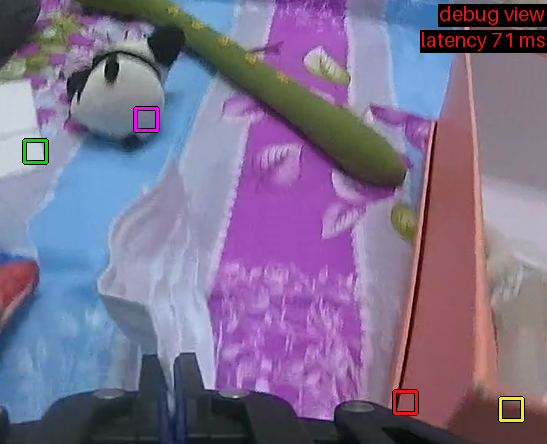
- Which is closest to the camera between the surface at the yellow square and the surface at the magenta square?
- the surface at the yellow square
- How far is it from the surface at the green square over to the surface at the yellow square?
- 339 mm
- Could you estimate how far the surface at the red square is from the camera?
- 204 mm
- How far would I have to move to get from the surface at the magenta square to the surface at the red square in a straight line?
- 257 mm
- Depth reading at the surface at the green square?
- 364 mm
